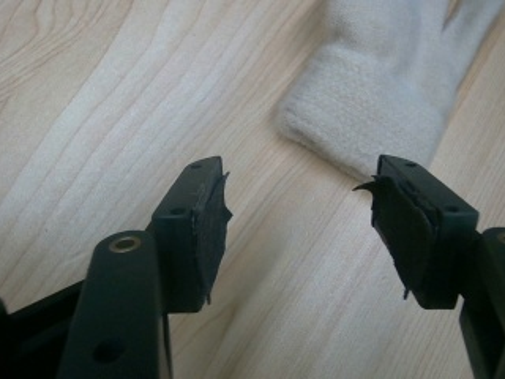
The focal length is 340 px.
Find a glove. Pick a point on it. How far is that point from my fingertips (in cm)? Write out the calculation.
Where the fingertips would meet: at (293, 174), depth ≈ 10.8 cm
Glove: at (366, 105), depth ≈ 18.4 cm
Forward = object depth - fingertip depth = 18.4 - 10.8 = 7.6 cm
Right of the fingertips ≈ 4.3 cm
Down from the fingertips ≈ -4.1 cm
Distance = √(forward² + right² + down²) = √(7.6² + 4.3² + (-4.1)²) = 9.6 cm
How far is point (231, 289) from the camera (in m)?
0.15
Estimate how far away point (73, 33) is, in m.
0.16
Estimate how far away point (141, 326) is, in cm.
5.4
